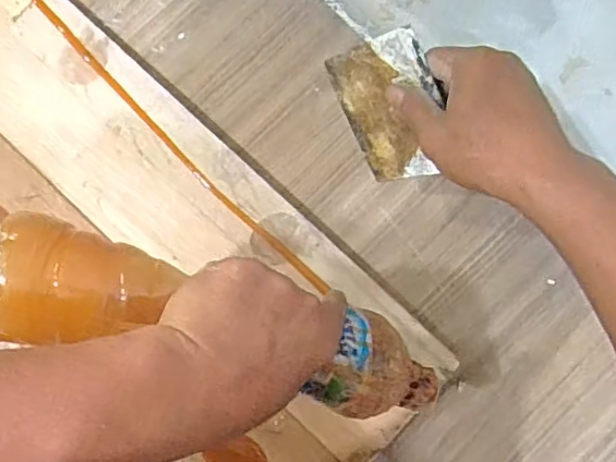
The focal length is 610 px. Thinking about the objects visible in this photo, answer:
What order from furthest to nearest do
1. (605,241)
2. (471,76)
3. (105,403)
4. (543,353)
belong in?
(543,353) > (471,76) > (605,241) > (105,403)

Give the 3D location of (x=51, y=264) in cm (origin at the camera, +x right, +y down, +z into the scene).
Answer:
(-13.6, 1.8, 32.6)

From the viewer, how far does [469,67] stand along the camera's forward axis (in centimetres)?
38.5

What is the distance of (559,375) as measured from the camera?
0.58 meters

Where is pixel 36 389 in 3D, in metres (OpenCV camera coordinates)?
(-0.116, 0.068, 0.262)

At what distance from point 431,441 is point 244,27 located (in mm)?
450

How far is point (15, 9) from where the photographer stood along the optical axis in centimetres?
60.8

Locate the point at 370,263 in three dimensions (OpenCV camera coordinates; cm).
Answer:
(6.1, 3.1, 59.9)

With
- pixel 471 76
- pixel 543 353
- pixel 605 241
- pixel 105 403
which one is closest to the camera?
pixel 105 403

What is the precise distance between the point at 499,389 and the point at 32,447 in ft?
1.45

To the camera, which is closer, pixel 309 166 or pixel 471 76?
pixel 471 76

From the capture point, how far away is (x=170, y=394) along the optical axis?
0.29 m

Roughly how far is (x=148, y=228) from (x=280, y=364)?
1.009 ft

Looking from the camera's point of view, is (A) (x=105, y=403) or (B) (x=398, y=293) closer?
(A) (x=105, y=403)

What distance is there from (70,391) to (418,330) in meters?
0.36

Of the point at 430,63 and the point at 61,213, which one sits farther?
the point at 61,213

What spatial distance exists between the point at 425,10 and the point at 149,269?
333 millimetres

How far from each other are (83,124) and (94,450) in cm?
40.3

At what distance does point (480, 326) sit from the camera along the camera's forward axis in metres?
0.58

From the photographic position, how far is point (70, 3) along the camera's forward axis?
2.006 ft

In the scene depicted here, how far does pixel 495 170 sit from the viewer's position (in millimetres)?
366

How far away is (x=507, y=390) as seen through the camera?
1.899 ft

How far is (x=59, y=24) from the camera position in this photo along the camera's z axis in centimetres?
60.4
